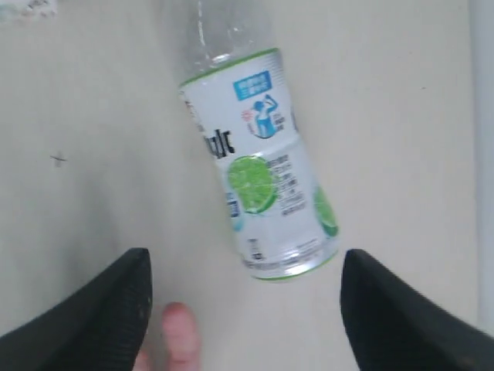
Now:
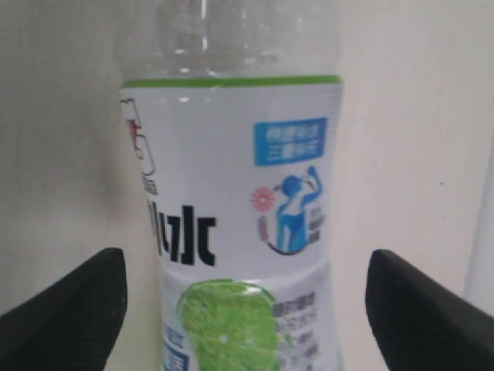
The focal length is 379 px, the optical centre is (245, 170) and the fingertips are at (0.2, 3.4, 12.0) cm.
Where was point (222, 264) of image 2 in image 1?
[237, 150]
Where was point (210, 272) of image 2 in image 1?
[234, 156]
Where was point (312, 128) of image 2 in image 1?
[261, 77]
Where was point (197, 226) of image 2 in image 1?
[222, 137]
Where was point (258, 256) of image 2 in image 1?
[252, 141]
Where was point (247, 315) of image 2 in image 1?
[255, 170]
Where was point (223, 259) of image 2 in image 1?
[237, 148]
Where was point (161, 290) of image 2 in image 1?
[218, 177]
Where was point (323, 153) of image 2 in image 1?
[272, 87]
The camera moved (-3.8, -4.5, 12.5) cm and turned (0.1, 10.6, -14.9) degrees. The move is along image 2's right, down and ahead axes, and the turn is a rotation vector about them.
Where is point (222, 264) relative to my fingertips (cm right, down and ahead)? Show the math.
Match in image 1: (237, 150)
Lens distortion: small
Without the rotation = (237, 150) rotated by (-0.1, -10.6, 14.9) degrees = (172, 140)
Parallax in y = 140 − 264 = -124 px
Pixels from centre = 140 − 170 = -30 px
Depth = (focal length × move down − pixels from centre × move ahead) / parallax = (379 × (-4.5) − (-30) × 12.5) / (-124) = (-1705.5 − (-375)) / (-124) = -1330.5 / (-124) = 10.7 cm
Right of the camera = (x − centre x) × depth / focal length = (222 − 245) × 10.7 / 379 = -0.6 cm
Down from the camera = (y − centre y) × depth / focal length = (264 − 170) × 10.7 / 379 = 2.7 cm
From the fingertips = (right, down, depth) − fingertips = (-0.6, 2.7, 10.7) − (0.2, 3.4, 12.0) = (-0.8, -0.7, -1.3) cm
Between the fingers? maybe
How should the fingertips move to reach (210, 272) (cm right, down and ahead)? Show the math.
Match in image 1: (234, 156)
Lens distortion: small
Without the rotation = (234, 156) rotated by (-0.1, -10.6, 14.9) degrees = (167, 145)
Parallax in y = 145 − 272 = -127 px
Pixels from centre = 145 − 170 = -25 px
Depth = (focal length × move down − pixels from centre × move ahead) / parallax = (379 × (-4.5) − (-25) × 12.5) / (-127) = (-1705.5 − (-312.5)) / (-127) = -1393 / (-127) = 11.0 cm
Right of the camera = (x − centre x) × depth / focal length = (210 − 245) × 11.0 / 379 = -1.0 cm
Down from the camera = (y − centre y) × depth / focal length = (272 − 170) × 11.0 / 379 = 3.0 cm
From the fingertips = (right, down, depth) − fingertips = (-1.0, 3.0, 11.0) − (0.2, 3.4, 12.0) = (-1.2, -0.4, -1.0) cm
Between the fingers? yes
